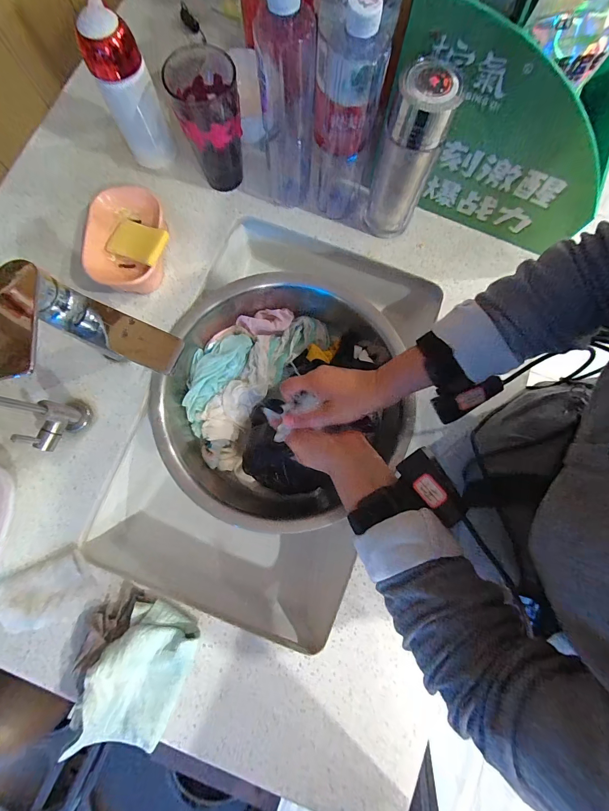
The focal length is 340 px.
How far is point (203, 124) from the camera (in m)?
0.422
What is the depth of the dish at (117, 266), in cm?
47.5
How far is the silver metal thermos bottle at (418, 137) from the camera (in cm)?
42.5
